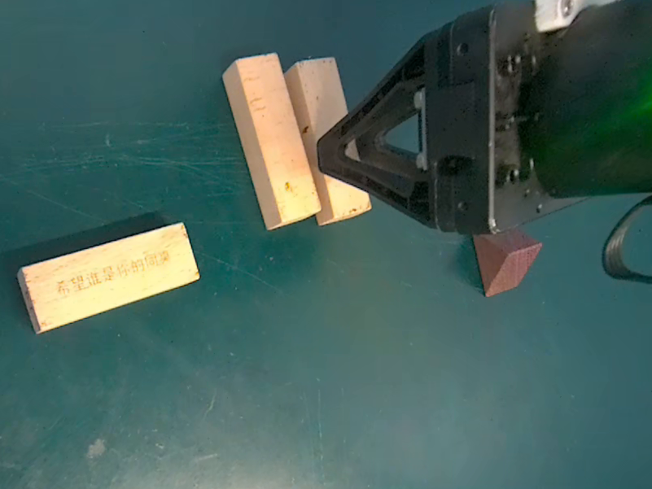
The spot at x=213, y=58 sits 286 mm from the camera.
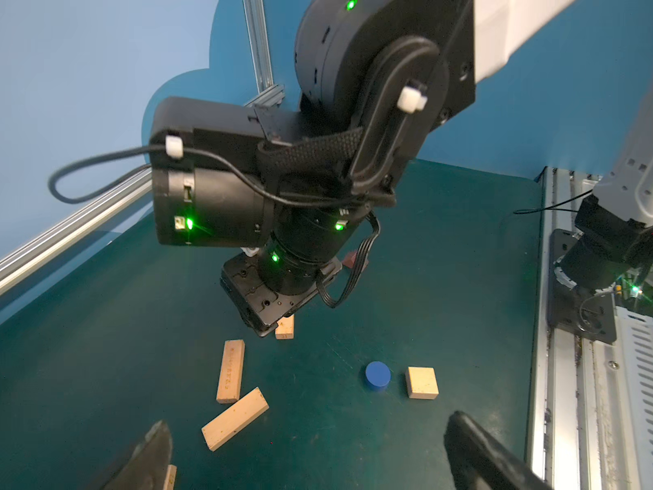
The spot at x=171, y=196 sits 123 mm from the camera.
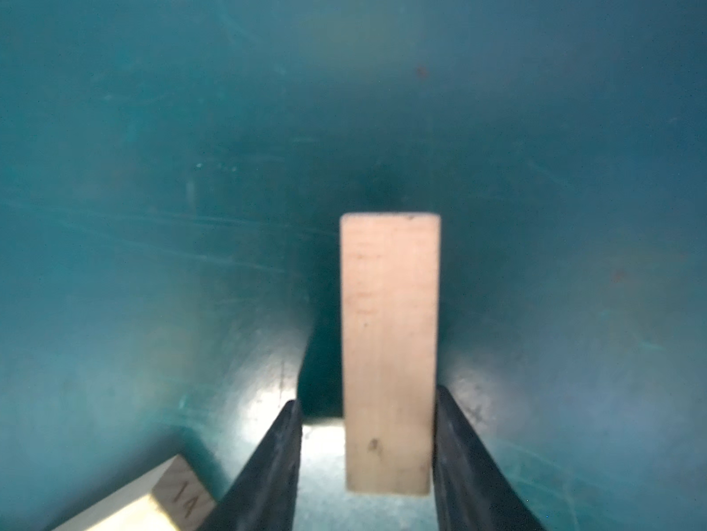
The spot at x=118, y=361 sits 101 mm from the camera.
